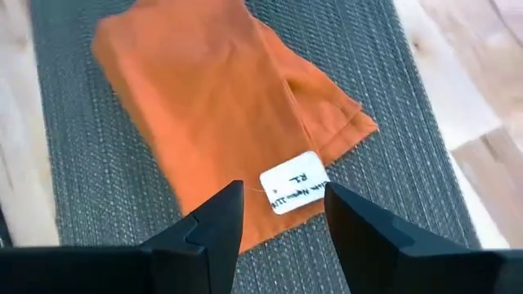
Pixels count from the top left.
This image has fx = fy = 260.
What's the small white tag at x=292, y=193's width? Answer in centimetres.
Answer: 5.2 cm
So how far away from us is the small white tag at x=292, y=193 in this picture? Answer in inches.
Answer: 8.6 in
